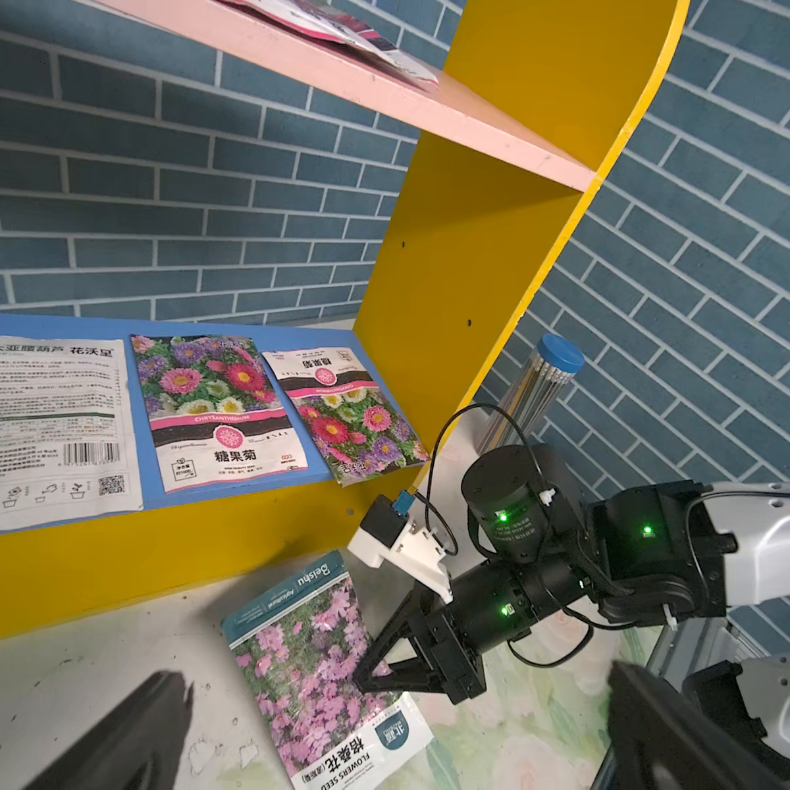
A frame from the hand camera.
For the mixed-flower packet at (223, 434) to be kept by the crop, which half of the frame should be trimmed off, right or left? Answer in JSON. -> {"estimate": "right"}
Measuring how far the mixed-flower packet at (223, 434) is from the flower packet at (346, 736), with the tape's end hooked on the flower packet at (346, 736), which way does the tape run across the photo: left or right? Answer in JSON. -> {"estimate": "left"}
